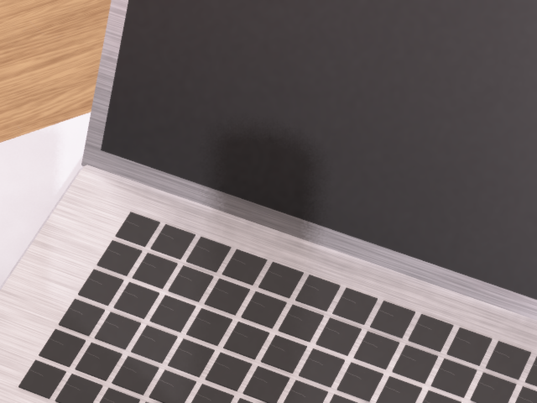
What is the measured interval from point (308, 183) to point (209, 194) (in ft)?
0.173

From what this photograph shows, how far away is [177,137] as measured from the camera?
1.003 meters

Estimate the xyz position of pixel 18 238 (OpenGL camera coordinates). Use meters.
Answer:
(-0.122, -0.018, -1.014)

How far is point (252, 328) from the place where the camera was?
959 millimetres

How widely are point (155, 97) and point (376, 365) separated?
0.564 feet

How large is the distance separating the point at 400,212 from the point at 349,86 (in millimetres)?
64

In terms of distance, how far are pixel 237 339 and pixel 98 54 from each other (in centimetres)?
110.9

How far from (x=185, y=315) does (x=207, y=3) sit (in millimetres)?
147

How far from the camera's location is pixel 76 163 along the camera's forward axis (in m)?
1.043

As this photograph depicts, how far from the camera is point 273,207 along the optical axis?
3.259 feet

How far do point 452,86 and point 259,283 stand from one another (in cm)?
13.1

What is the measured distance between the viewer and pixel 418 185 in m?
0.962

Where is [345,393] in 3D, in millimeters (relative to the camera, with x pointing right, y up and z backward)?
(35, -86, -936)

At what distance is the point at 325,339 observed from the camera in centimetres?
95.4

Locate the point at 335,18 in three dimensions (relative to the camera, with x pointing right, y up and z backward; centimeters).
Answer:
(3.1, 8.4, -95.6)

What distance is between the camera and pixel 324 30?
0.960 metres

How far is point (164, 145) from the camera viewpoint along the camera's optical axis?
100.7 centimetres

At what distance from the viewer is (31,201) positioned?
3.373 ft
